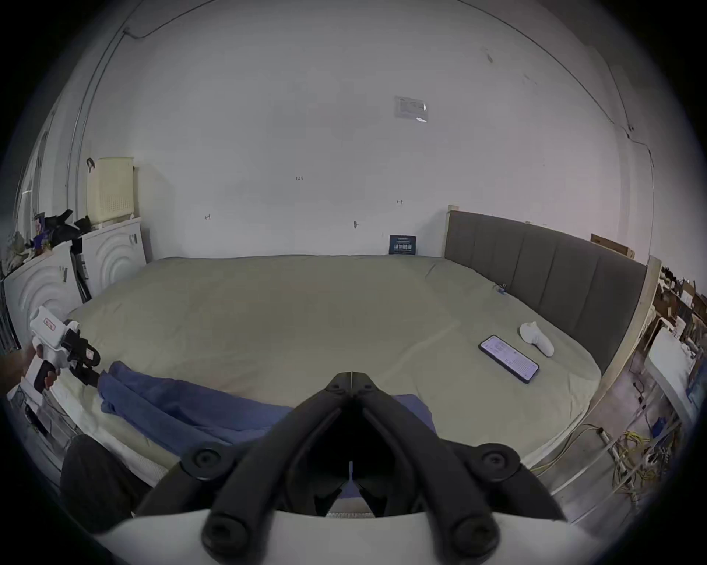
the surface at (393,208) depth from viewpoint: 1223 millimetres
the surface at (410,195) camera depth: 1199 millimetres
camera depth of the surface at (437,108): 978 millimetres
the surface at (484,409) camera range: 290 millimetres
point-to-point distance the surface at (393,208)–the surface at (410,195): 144 millimetres
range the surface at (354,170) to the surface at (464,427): 1260 millimetres
